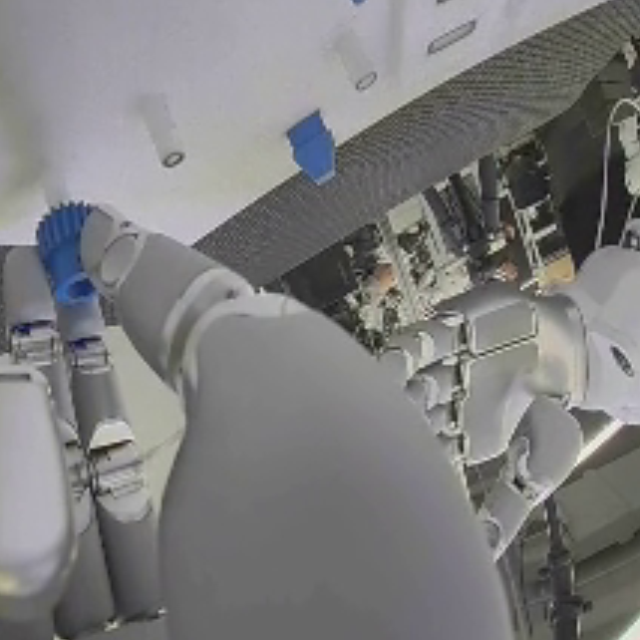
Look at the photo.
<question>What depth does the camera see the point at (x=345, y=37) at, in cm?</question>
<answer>roughly 14.6cm</answer>
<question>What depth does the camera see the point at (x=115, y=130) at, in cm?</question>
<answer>roughly 11.7cm</answer>
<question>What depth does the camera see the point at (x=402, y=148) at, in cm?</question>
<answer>roughly 34.4cm</answer>
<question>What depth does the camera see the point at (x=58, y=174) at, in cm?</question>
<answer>roughly 11.6cm</answer>
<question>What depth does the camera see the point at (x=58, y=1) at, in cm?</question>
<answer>roughly 6.5cm</answer>
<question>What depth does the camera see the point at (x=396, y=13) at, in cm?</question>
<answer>roughly 14.3cm</answer>
